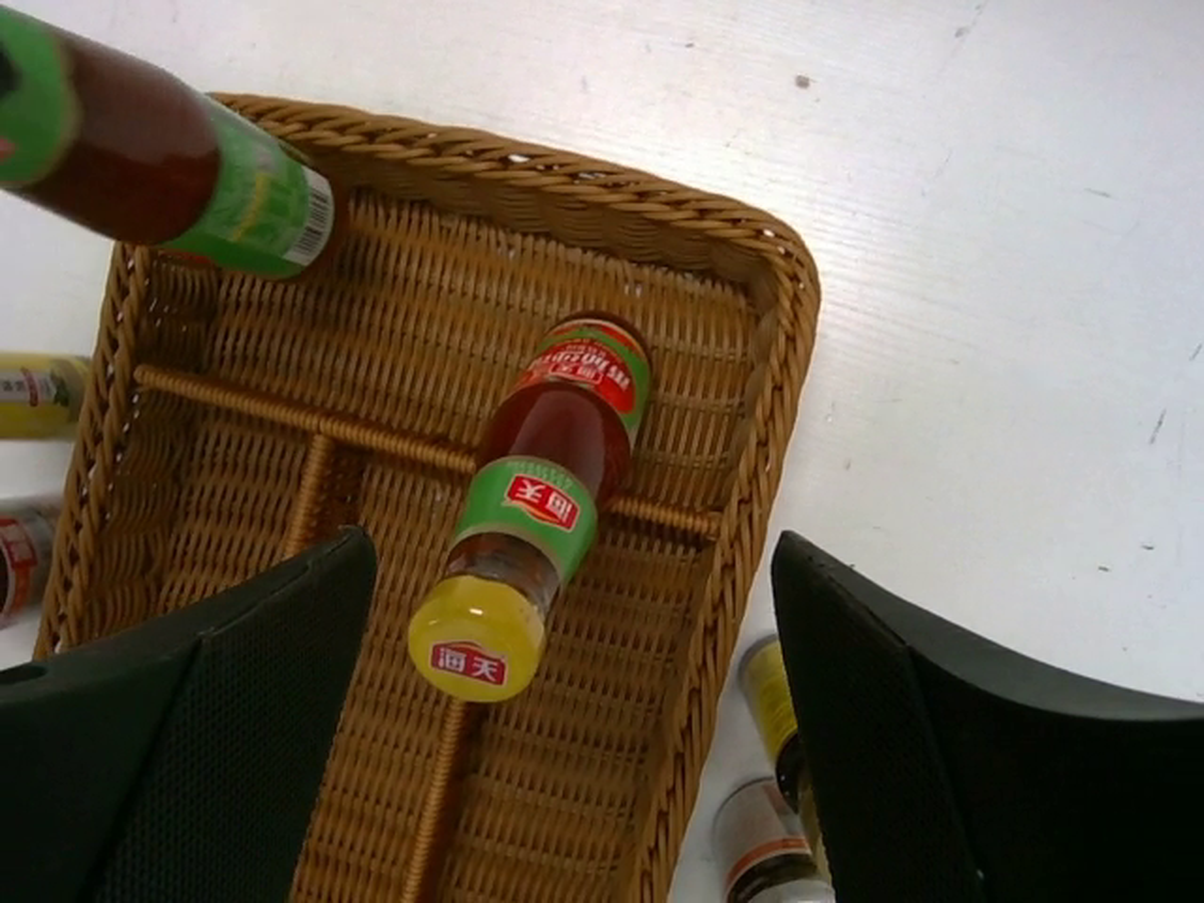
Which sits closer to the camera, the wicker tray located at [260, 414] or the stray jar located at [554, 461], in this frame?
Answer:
the stray jar
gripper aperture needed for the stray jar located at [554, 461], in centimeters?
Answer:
3.9 centimeters
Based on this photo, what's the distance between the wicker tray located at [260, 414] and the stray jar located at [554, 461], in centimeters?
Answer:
15.6 centimeters
